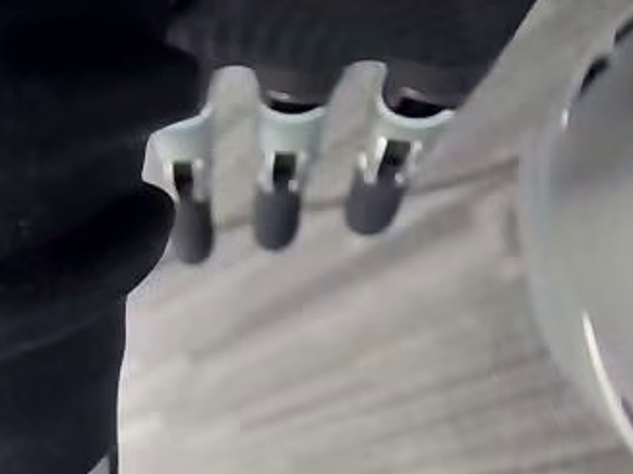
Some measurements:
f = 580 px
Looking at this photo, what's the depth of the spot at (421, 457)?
0.62 m
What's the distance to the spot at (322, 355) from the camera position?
0.69 m
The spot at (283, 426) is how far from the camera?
0.72 m
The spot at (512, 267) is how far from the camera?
0.58 m
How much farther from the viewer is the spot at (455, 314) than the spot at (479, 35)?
0.52 m
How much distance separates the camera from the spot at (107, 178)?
0.05 m
